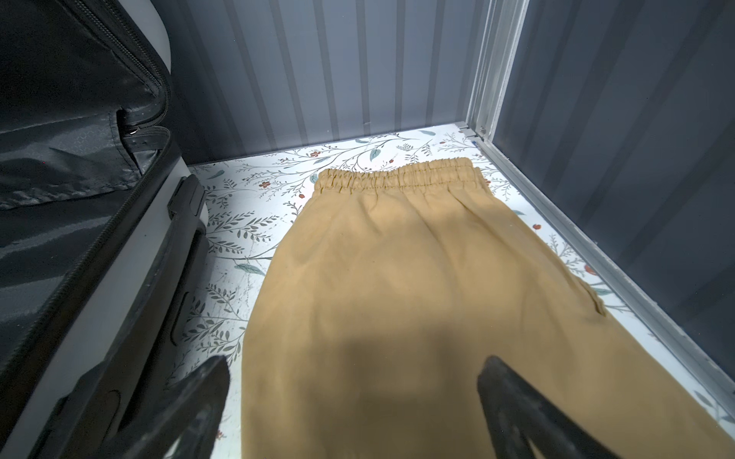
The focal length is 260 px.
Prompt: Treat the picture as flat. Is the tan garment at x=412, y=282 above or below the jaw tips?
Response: above

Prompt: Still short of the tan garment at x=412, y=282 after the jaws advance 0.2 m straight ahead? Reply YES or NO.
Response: NO

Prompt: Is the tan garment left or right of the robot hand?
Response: right

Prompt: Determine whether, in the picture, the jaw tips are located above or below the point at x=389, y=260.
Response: below

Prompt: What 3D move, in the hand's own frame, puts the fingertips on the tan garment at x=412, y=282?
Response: 0.044 m right; 0.033 m down; 0.088 m forward

